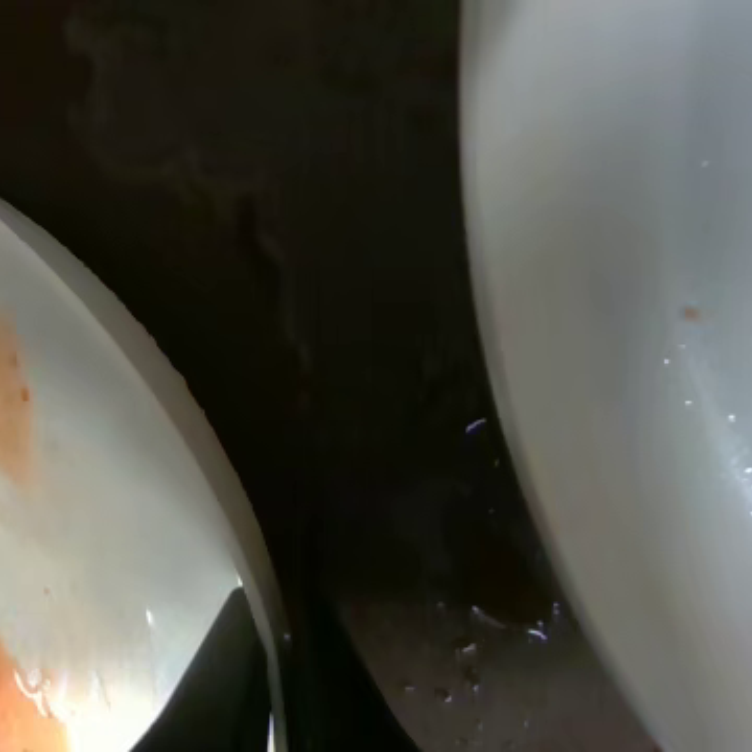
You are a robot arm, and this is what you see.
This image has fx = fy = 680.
<question>quick one: wrist camera frame, up or down for the fingers to point at the plate at (x=34, y=358)</question>
<answer>Up.</answer>
<question>Left or right of the gripper: the plate at (x=34, y=358)?</question>
<answer>I'd say left.</answer>
<question>Please report the distance between the lens and the plate at (x=34, y=358). In millimetres, please. Roughly is fine.</question>
<answer>About 108mm from the camera.</answer>
